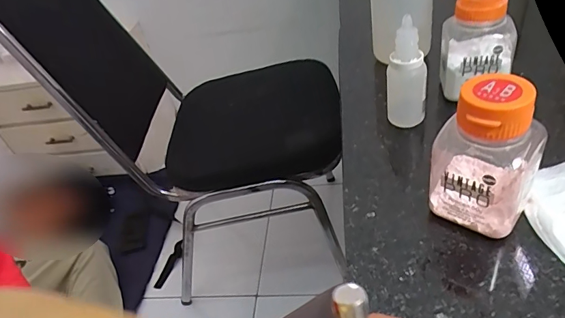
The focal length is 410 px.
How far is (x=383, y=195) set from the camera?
23.5 centimetres

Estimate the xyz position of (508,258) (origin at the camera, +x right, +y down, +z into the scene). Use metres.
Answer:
(0.107, 0.047, 0.193)

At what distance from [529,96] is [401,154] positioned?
3.97 inches

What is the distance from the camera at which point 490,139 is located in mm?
173

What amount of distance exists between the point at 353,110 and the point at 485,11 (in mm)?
108

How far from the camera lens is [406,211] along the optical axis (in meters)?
0.223

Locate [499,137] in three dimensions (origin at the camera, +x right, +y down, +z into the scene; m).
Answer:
(0.092, -0.009, 0.172)

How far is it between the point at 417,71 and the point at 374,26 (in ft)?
0.342

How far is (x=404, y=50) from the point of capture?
0.817 ft

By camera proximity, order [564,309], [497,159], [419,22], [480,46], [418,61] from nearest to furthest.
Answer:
[564,309] → [497,159] → [418,61] → [480,46] → [419,22]

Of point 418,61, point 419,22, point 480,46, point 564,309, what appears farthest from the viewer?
point 419,22

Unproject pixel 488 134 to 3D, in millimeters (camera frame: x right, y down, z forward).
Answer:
(87, -10, 172)

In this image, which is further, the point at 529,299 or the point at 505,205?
the point at 505,205

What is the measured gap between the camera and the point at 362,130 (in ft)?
0.955

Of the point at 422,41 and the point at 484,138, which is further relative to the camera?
the point at 422,41

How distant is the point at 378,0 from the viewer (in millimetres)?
329

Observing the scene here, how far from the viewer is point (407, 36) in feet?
0.804

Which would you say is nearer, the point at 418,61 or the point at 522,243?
the point at 522,243

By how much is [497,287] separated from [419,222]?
48mm

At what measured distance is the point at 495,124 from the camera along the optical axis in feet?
0.550

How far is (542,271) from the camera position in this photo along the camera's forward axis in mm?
184
